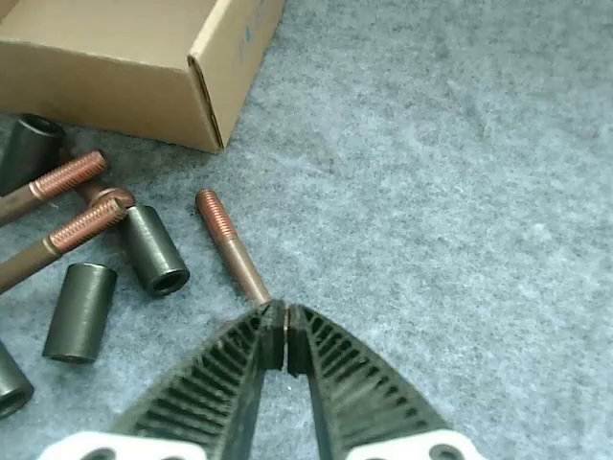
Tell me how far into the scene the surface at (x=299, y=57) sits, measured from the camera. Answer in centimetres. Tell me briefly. The depth is 22.9 cm.
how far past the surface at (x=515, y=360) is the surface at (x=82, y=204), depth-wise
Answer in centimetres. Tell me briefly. Approximately 2.8 cm.
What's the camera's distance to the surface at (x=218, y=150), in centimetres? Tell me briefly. I'd estimate 19.9 cm.
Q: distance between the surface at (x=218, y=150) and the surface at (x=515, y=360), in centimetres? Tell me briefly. My estimate is 15.2 cm.
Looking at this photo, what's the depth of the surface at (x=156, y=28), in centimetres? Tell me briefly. It's about 23.5 cm away.
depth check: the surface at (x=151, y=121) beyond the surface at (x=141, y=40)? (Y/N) N
